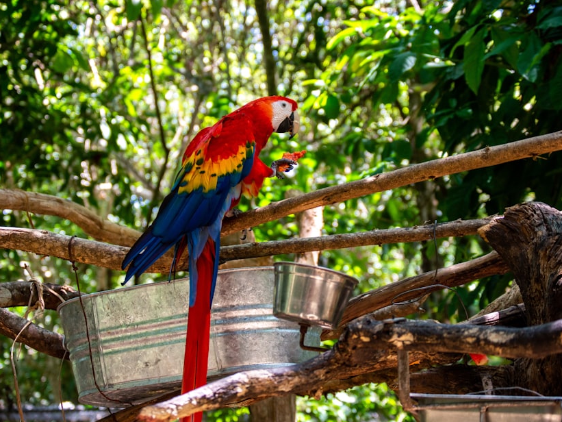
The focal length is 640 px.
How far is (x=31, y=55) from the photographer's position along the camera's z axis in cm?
390

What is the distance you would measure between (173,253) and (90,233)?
1.55 feet

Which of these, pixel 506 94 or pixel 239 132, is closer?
pixel 239 132

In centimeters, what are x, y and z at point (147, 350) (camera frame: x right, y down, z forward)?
(-34, 36, 164)

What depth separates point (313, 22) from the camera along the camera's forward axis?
15.6ft

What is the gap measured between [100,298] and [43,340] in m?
0.60

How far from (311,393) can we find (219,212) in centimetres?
72

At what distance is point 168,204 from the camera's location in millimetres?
1915

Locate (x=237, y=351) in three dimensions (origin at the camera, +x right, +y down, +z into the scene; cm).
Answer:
(-11, 36, 163)

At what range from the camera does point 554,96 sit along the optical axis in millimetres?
2225

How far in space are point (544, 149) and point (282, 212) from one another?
743mm

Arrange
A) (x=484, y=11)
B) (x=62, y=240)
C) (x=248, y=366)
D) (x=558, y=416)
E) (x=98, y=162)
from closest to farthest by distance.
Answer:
(x=558, y=416) < (x=248, y=366) < (x=62, y=240) < (x=484, y=11) < (x=98, y=162)

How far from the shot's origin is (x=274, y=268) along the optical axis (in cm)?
141

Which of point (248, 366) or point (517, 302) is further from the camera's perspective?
point (517, 302)

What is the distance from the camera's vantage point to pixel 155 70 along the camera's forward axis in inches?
181

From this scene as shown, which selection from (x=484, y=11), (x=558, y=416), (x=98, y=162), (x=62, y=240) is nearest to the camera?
(x=558, y=416)

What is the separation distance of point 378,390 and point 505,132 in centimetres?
266

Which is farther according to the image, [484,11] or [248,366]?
[484,11]

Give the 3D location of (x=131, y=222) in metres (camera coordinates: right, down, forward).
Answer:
(-0.95, 0.07, 4.05)

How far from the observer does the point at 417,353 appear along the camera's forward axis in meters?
1.68

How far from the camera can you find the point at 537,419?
112 cm

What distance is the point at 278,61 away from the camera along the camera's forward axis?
19.3 ft

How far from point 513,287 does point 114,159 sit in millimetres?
3532
